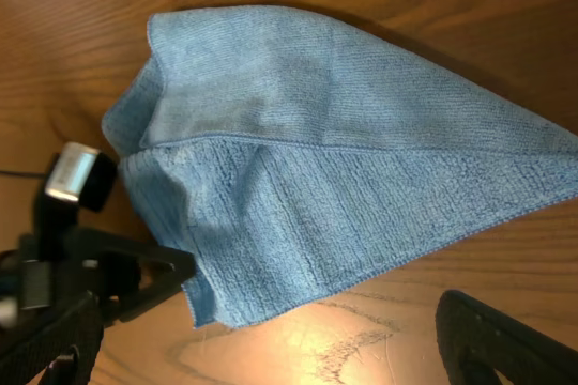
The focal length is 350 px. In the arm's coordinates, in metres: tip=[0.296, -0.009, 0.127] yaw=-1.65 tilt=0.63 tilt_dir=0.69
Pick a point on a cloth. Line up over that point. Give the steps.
Cloth: at (260, 166)
Going straight down, the gripper lands at: (363, 249)
Error right in the image ≈ -0.069 m
Error up in the image ≈ 0.054 m
Image right, in the arm's axes = (cos(yaw), sin(yaw)) = (cos(-1.65), sin(-1.65)) = (-0.079, -0.997)
Image up, in the arm's axes = (-sin(yaw), cos(yaw)) = (0.997, -0.079)
Move = error right · image right + error up · image up = -0.069 · (-0.079, -0.997) + 0.054 · (0.997, -0.079) = (0.059, 0.065) m
Target = tip + move = (0.296, -0.009) + (0.059, 0.065) = (0.355, 0.056) m
Length of the move = √(0.059² + 0.065²) = 0.088 m
Already lined up (within 0.02 m)? 0.088 ≥ 0.02, so no
